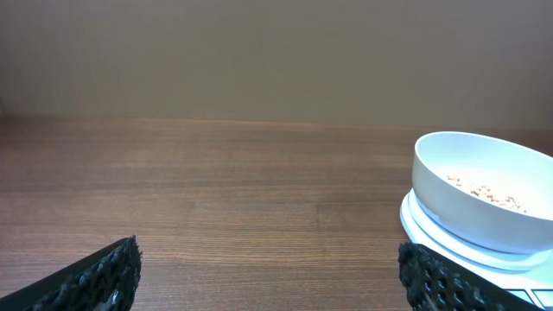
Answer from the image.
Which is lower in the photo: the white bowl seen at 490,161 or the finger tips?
the finger tips
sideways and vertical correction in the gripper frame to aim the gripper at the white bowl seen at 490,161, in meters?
0.276 m to the right, 0.091 m down
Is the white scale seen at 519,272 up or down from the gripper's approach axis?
down
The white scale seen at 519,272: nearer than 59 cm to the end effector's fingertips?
yes
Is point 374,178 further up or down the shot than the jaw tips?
up
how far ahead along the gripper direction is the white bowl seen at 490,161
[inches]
9.8 in
